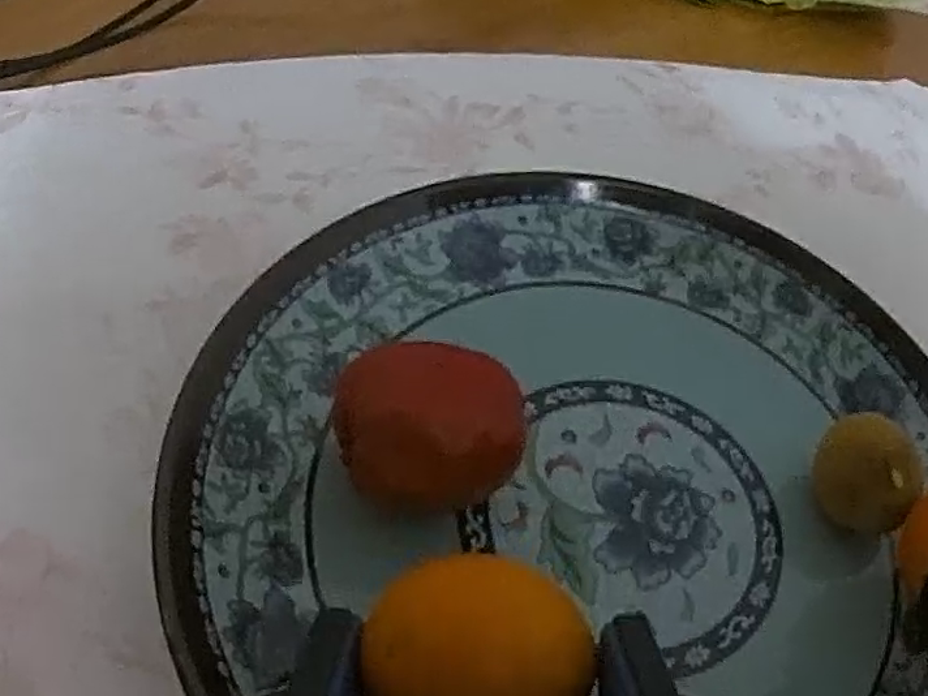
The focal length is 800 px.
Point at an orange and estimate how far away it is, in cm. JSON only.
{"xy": [476, 658], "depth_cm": 11.1}
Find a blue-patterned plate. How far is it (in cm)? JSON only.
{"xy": [643, 228], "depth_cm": 19.4}
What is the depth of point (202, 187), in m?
0.206
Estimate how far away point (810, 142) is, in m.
0.261
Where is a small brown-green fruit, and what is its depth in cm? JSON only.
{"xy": [867, 469], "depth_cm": 14.7}
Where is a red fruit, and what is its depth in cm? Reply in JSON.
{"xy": [430, 420], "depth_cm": 13.2}
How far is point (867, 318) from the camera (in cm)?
18.1
